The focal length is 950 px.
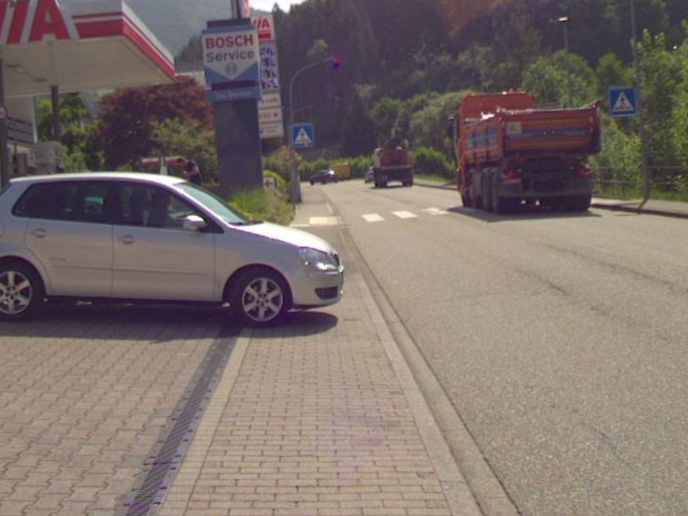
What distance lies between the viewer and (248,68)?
19793 millimetres

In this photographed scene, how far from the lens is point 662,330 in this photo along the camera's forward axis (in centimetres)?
812

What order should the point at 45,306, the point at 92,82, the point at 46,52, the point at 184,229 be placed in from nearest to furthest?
the point at 184,229
the point at 45,306
the point at 46,52
the point at 92,82

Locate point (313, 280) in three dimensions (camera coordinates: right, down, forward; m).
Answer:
(-0.30, 0.20, 9.21)

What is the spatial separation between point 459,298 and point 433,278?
7.07 ft

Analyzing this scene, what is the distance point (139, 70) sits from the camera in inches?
985

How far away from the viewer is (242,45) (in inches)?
779

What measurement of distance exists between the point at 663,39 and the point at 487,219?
1016 cm

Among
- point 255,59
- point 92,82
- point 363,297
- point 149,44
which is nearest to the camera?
point 363,297

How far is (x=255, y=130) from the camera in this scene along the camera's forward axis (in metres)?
20.0

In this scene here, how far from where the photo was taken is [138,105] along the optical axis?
175 ft

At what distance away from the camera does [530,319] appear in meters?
9.34

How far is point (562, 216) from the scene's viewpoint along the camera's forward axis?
24497 millimetres

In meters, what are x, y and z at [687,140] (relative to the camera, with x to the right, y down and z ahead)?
(9.56, -3.24, 26.73)

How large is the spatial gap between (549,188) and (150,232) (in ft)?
57.1

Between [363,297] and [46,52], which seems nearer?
[363,297]

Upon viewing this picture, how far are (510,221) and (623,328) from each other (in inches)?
608

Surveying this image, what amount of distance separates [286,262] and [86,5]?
13.6 metres

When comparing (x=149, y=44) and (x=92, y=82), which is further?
(x=92, y=82)

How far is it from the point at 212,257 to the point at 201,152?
4005 cm

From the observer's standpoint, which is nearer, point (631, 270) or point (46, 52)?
point (631, 270)

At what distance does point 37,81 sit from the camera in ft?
82.6

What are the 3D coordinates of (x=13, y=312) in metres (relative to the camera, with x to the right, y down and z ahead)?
(-3.27, 0.52, 9.30)
